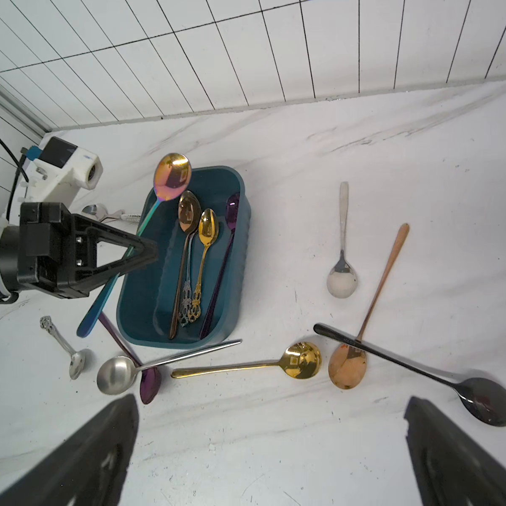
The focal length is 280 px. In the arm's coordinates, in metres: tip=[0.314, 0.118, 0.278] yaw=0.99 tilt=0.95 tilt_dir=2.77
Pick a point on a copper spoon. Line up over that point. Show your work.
Copper spoon: at (348, 370)
Where the gripper would land: (333, 407)
Gap right in the image ~ 0.021 m
Gap up in the image ~ 0.034 m
Image right, in the arm's axes = (cos(yaw), sin(yaw)) = (cos(0.99), sin(0.99)) = (0.549, 0.836)
Image up, in the arm's axes = (-sin(yaw), cos(yaw)) = (-0.836, 0.549)
Move = gap right * image right + gap up * image up = 0.021 * (0.549, 0.836) + 0.034 * (-0.836, 0.549) = (-0.017, 0.036) m
New position = tip + move = (0.314, 0.118) + (-0.017, 0.036) = (0.297, 0.154) m
Distance to move = sqrt((-0.017)**2 + 0.036**2) = 0.040 m
Already lined up (within 0.02 m)? 0.040 >= 0.02, so no
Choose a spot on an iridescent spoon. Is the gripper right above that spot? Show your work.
Iridescent spoon: at (173, 176)
Where the gripper would land: (333, 407)
Gap right in the image ~ -0.154 m
Gap up in the image ~ 0.224 m
Image right, in the arm's axes = (cos(yaw), sin(yaw)) = (cos(0.99), sin(0.99)) = (0.549, 0.836)
Image up, in the arm's axes = (-sin(yaw), cos(yaw)) = (-0.836, 0.549)
Move = gap right * image right + gap up * image up = -0.154 * (0.549, 0.836) + 0.224 * (-0.836, 0.549) = (-0.272, -0.006) m
New position = tip + move = (0.314, 0.118) + (-0.272, -0.006) = (0.042, 0.112) m
Distance to move = sqrt((-0.272)**2 + (-0.006)**2) = 0.272 m
Lined up (within 0.02 m)? 0.272 >= 0.02, so no
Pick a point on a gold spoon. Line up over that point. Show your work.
Gold spoon: at (299, 359)
Where the gripper would land: (333, 407)
Gap right in the image ~ -0.033 m
Gap up in the image ~ 0.045 m
Image right, in the arm's axes = (cos(yaw), sin(yaw)) = (cos(0.99), sin(0.99)) = (0.549, 0.836)
Image up, in the arm's axes = (-sin(yaw), cos(yaw)) = (-0.836, 0.549)
Move = gap right * image right + gap up * image up = -0.033 * (0.549, 0.836) + 0.045 * (-0.836, 0.549) = (-0.056, -0.003) m
New position = tip + move = (0.314, 0.118) + (-0.056, -0.003) = (0.258, 0.115) m
Distance to move = sqrt((-0.056)**2 + (-0.003)**2) = 0.056 m
Already lined up (within 0.02 m)? 0.056 >= 0.02, so no
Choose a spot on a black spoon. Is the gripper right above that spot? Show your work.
Black spoon: at (488, 401)
Where the gripper would land: (333, 407)
Gap right in the image ~ 0.152 m
Gap up in the image ~ 0.007 m
Image right, in the arm's axes = (cos(yaw), sin(yaw)) = (cos(0.99), sin(0.99)) = (0.549, 0.836)
Image up, in the arm's axes = (-sin(yaw), cos(yaw)) = (-0.836, 0.549)
Move = gap right * image right + gap up * image up = 0.152 * (0.549, 0.836) + 0.007 * (-0.836, 0.549) = (0.078, 0.131) m
New position = tip + move = (0.314, 0.118) + (0.078, 0.131) = (0.392, 0.249) m
Distance to move = sqrt(0.078**2 + 0.131**2) = 0.152 m
Lined up (within 0.02 m)? 0.152 >= 0.02, so no
